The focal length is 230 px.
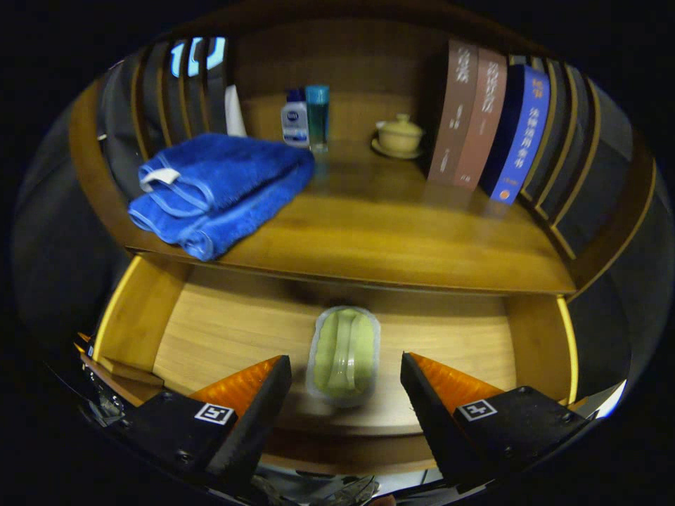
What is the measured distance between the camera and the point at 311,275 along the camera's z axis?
6.96 inches

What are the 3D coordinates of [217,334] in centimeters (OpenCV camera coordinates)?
(-15.3, 11.6, 24.5)

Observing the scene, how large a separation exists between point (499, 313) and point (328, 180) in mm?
316

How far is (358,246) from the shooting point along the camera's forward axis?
198 millimetres

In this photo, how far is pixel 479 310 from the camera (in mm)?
263

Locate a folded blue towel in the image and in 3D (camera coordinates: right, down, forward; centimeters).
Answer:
(221, 189), at (-9.9, -6.3, 17.4)

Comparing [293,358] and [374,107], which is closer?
[293,358]

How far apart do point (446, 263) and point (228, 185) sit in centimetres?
20.4

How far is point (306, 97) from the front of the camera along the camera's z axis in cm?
27.7

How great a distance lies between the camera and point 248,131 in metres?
0.400

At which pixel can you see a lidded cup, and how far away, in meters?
(399, 135), 0.295 meters

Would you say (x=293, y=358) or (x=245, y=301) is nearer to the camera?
(x=293, y=358)

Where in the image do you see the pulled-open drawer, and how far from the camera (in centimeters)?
(228, 330), 25.0 centimeters

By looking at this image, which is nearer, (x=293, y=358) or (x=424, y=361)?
(x=424, y=361)

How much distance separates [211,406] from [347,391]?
0.166 m

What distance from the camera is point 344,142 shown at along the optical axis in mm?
404

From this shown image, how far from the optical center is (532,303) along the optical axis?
200 millimetres

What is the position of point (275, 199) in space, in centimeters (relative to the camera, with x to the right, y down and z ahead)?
(-6.5, -6.3, 22.7)

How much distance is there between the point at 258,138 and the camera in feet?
1.358

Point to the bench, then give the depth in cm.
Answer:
(383, 232), 21.1 cm

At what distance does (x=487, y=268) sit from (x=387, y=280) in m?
0.100
